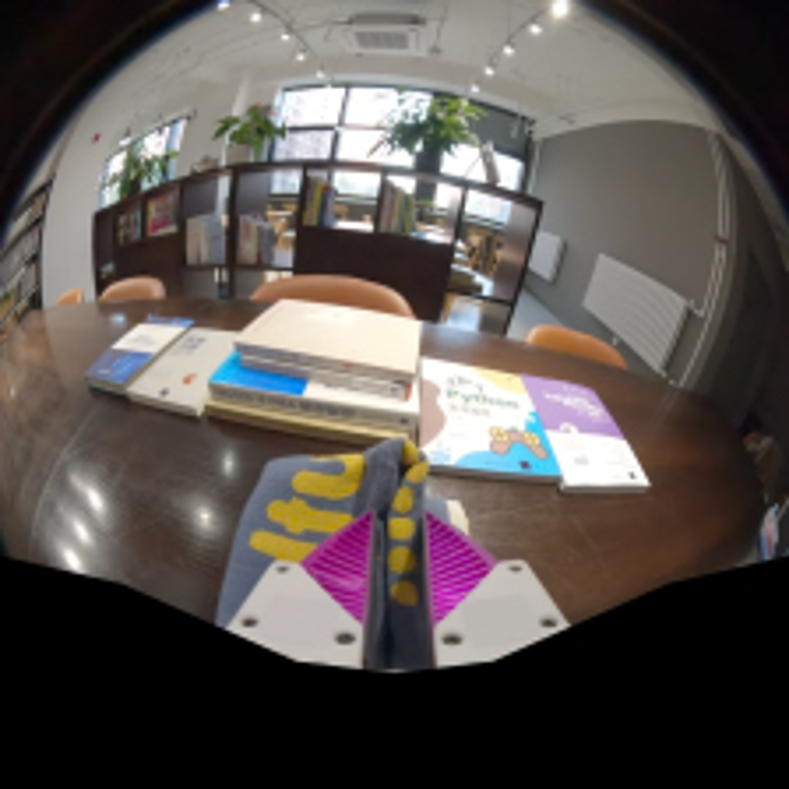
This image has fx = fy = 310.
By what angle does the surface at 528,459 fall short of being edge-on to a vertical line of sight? Around 89°.
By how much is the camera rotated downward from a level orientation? Around 36°.
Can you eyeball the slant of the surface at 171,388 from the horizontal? Around 0°.
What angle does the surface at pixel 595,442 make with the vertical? Around 89°.
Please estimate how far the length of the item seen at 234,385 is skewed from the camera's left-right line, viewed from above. Around 6°.
